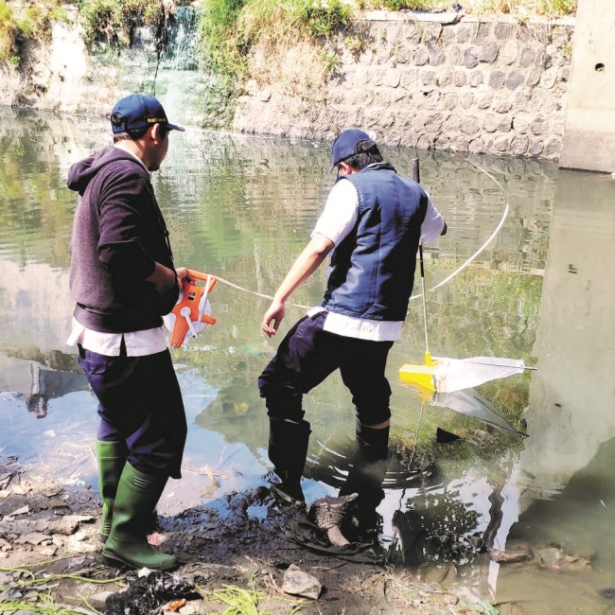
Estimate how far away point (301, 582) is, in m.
3.129
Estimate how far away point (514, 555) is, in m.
3.434
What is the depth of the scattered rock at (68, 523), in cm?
351.0
